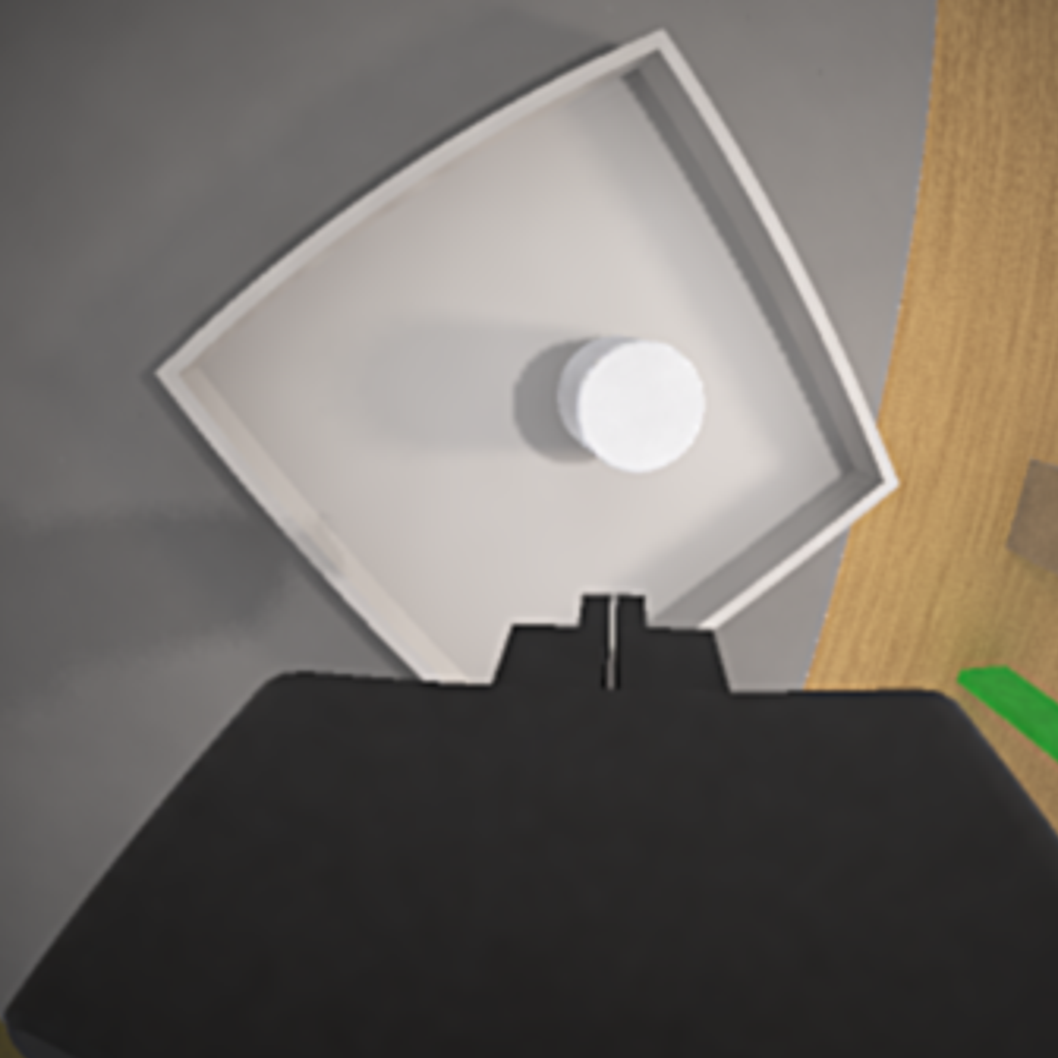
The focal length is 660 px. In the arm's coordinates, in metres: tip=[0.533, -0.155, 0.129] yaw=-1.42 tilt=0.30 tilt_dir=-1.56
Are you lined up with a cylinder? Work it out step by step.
Cylinder: at (631, 401)
Going straight down, the gripper lands at: (519, 471)
Gap right in the picture ≈ 0.035 m
Gap up in the picture ≈ 0.033 m
Picture right, in the arm's axes = (cos(yaw), sin(yaw)) = (cos(-1.42), sin(-1.42)) = (0.150, -0.989)
Picture up, in the arm's axes = (-sin(yaw), cos(yaw)) = (0.989, 0.150)
Move = gap right × picture right + gap up × picture up = 0.035 × (0.150, -0.989) + 0.033 × (0.989, 0.150) = (0.038, -0.030) m
Goal = tip + move = (0.533, -0.155) + (0.038, -0.030) = (0.571, -0.185) m
Distance to move = √(0.038² + (-0.030)²) = 0.048 m
Lined up (within 0.02 m)? 0.048 ≥ 0.02, so no
